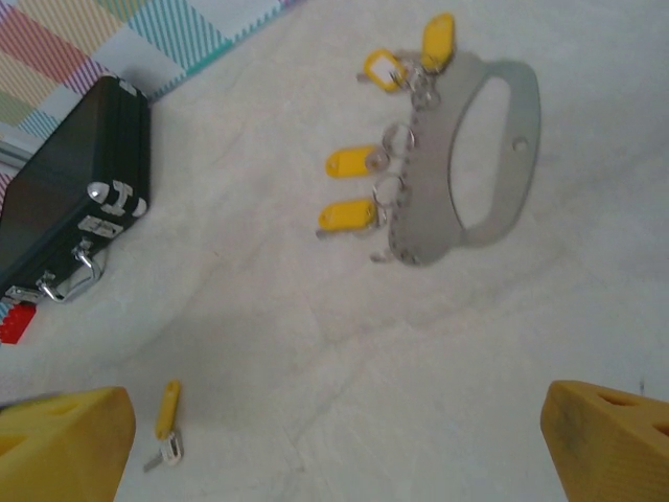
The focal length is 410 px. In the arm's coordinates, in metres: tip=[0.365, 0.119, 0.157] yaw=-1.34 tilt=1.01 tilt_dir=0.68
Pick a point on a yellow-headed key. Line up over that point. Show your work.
Yellow-headed key: at (440, 30)
Where the gripper would land: (503, 418)
Error right in the picture ≈ 0.004 m
Error up in the picture ≈ 0.255 m
Picture right, in the arm's axes = (cos(yaw), sin(yaw)) = (cos(-1.34), sin(-1.34)) = (0.229, -0.973)
Picture up, in the arm's axes = (-sin(yaw), cos(yaw)) = (0.973, 0.229)
Move = error right * picture right + error up * picture up = 0.004 * (0.229, -0.973) + 0.255 * (0.973, 0.229) = (0.249, 0.055) m
Goal = tip + move = (0.365, 0.119) + (0.249, 0.055) = (0.614, 0.174) m
Length of the move = sqrt(0.249^2 + 0.055^2) = 0.255 m
Lined up to begin with (within 0.02 m)? 0.255 >= 0.02, so no
